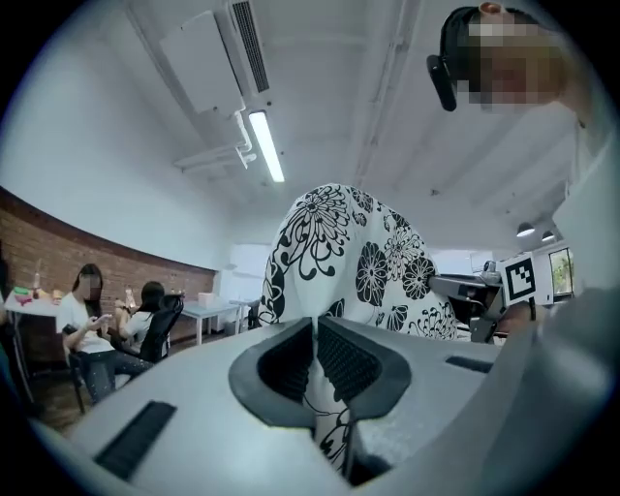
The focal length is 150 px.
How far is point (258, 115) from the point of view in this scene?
1205 mm

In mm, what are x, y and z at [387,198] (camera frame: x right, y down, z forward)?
(1827, -1204, 3209)

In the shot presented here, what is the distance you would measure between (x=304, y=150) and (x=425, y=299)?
277.9 centimetres

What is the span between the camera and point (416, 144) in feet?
6.77

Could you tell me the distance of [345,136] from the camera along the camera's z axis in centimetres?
204.5

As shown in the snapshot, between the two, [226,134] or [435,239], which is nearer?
[226,134]

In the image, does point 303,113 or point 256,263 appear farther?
point 256,263

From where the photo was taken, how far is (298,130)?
192.2cm

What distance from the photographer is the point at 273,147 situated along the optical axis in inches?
64.40

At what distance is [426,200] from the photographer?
9.913ft

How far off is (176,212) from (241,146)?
1.46 meters

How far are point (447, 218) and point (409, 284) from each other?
13.859 feet

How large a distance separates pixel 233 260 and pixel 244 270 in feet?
1.29

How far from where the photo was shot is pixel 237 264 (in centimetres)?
297.1

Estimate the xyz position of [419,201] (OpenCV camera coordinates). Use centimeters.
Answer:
(268.3, -113.6, 304.9)

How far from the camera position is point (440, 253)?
9.006ft

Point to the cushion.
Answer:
(358, 252)

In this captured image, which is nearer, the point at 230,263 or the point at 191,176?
the point at 191,176
